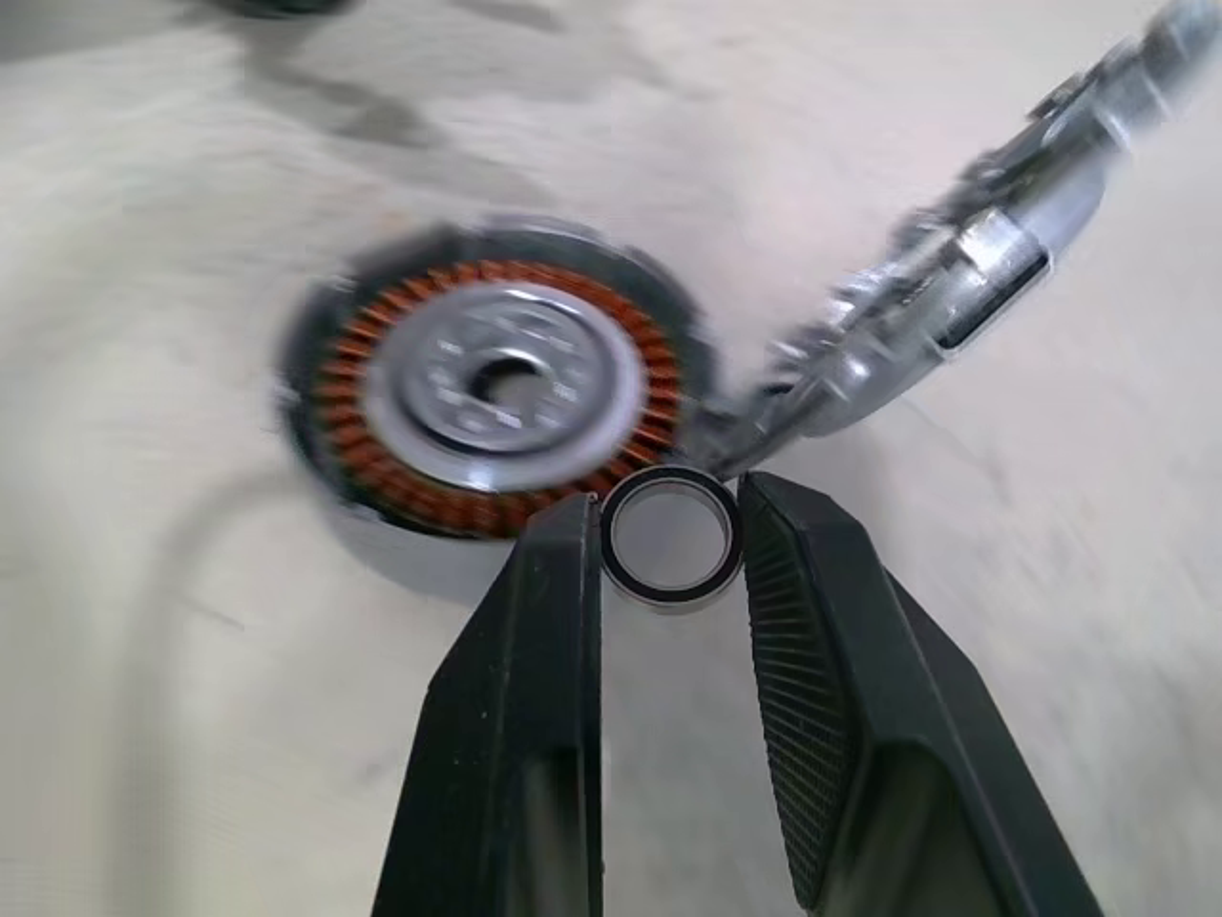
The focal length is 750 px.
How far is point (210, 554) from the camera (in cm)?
15.7
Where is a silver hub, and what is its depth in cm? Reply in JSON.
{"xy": [506, 386], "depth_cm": 16.0}
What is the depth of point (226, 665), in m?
0.145
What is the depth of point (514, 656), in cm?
6.7
